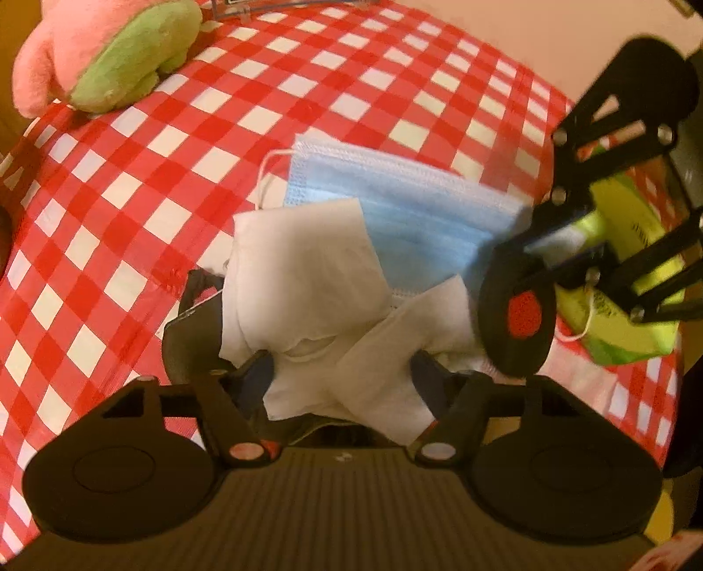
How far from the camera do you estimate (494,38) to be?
324mm

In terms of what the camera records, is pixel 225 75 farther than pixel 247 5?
No

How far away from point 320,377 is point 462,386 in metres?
0.067

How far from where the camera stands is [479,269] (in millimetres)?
178

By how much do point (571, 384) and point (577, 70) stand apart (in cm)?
39.5

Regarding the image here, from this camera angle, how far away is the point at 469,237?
0.175 meters

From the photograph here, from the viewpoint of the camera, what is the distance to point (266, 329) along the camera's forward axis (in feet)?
0.479

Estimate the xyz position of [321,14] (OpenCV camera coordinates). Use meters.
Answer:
(-0.026, -0.322, 0.305)

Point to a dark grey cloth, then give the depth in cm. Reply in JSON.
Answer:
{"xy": [180, 325], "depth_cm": 14.6}

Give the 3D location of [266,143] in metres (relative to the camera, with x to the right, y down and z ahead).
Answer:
(-0.057, -0.100, 0.226)

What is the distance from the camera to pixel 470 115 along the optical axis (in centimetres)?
26.7

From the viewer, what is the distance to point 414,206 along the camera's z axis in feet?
0.571

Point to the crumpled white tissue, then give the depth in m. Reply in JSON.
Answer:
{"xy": [308, 281], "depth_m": 0.155}

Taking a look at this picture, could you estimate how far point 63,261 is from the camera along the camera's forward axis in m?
0.177

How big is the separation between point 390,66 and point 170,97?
21.4 cm

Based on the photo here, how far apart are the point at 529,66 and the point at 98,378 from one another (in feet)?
1.872

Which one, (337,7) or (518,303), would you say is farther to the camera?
(337,7)

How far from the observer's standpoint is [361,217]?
0.554 ft

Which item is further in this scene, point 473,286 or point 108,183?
point 108,183
